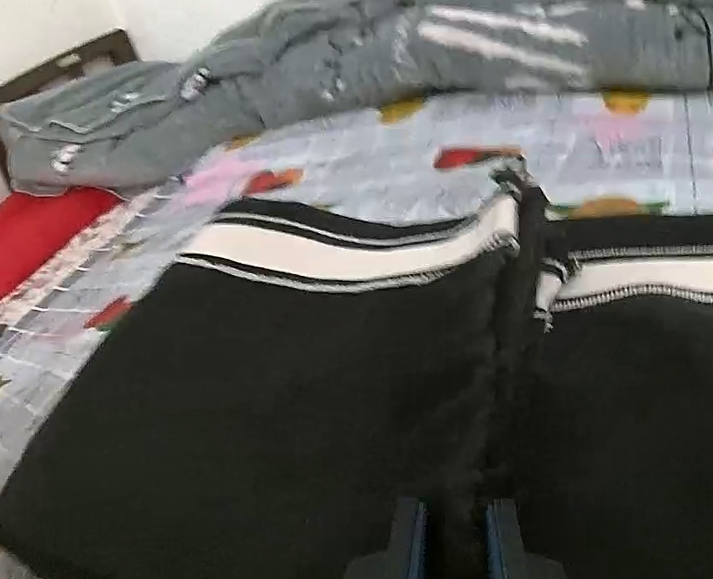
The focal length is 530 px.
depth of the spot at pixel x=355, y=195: 45 centimeters
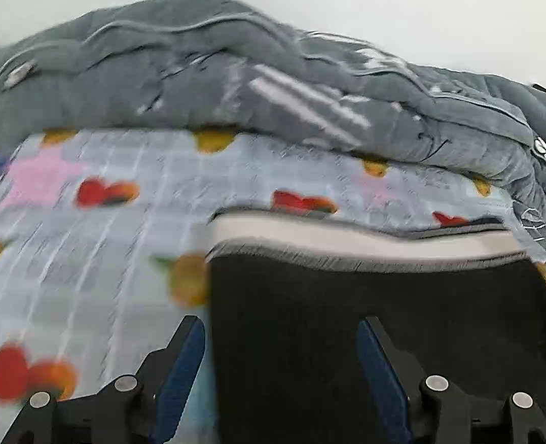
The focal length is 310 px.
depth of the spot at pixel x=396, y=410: 7 centimeters
